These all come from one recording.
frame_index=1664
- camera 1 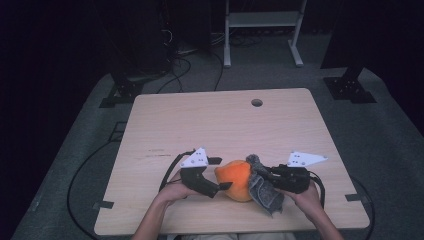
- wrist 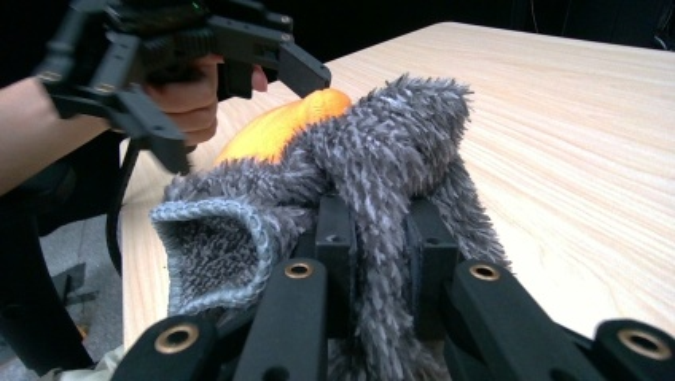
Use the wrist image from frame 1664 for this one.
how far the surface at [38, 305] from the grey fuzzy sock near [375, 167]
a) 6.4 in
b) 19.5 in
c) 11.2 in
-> b
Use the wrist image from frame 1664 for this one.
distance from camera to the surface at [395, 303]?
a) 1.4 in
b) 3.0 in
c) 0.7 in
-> b
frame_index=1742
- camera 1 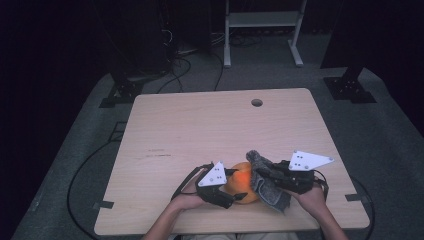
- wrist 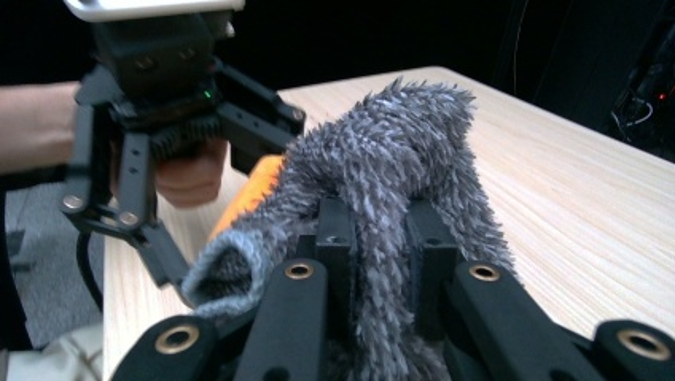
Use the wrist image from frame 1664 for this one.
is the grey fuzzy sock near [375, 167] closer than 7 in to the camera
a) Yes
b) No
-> a
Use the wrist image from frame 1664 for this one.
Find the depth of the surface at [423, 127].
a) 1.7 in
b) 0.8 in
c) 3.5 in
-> c
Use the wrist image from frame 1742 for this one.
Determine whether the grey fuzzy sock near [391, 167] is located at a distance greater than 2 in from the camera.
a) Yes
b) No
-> a
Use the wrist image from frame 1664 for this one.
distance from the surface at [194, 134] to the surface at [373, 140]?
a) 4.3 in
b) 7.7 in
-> b
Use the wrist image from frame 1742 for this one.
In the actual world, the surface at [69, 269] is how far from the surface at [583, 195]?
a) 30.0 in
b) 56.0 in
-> b
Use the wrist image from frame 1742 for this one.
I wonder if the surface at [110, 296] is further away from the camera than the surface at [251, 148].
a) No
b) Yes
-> b
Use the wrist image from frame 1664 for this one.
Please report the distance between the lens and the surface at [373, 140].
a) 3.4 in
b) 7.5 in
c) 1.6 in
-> a
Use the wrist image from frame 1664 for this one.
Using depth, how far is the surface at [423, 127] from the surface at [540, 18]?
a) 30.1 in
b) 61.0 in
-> b
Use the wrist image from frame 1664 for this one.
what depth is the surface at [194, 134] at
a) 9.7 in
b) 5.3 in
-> a
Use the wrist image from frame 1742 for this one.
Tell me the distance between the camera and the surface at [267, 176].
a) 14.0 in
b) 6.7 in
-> b
